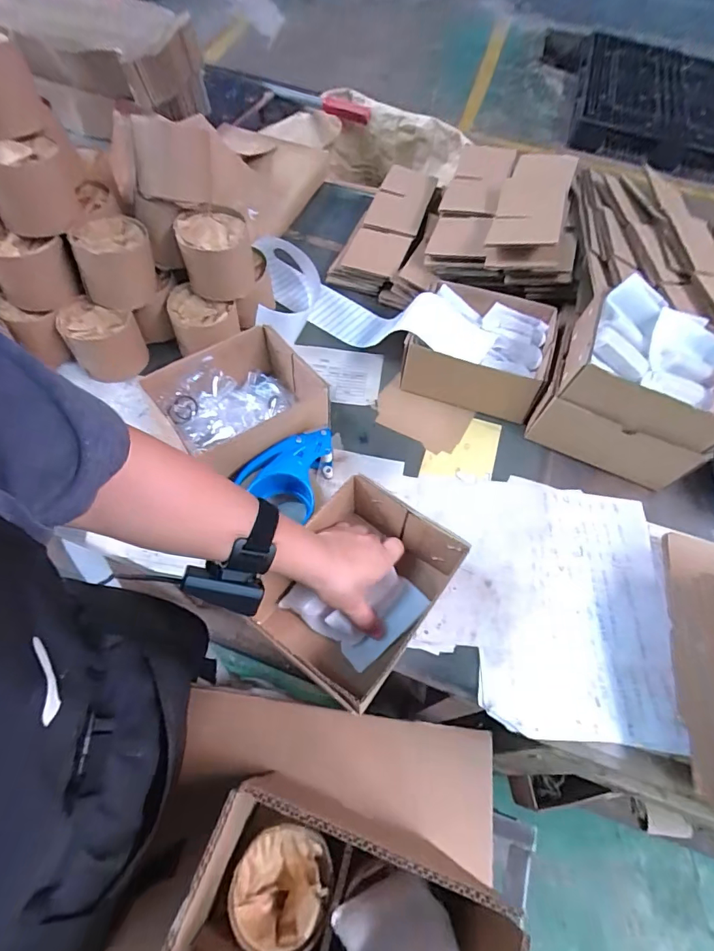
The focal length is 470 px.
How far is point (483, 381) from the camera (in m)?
0.64
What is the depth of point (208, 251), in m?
0.61
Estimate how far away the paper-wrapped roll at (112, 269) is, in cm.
63.4
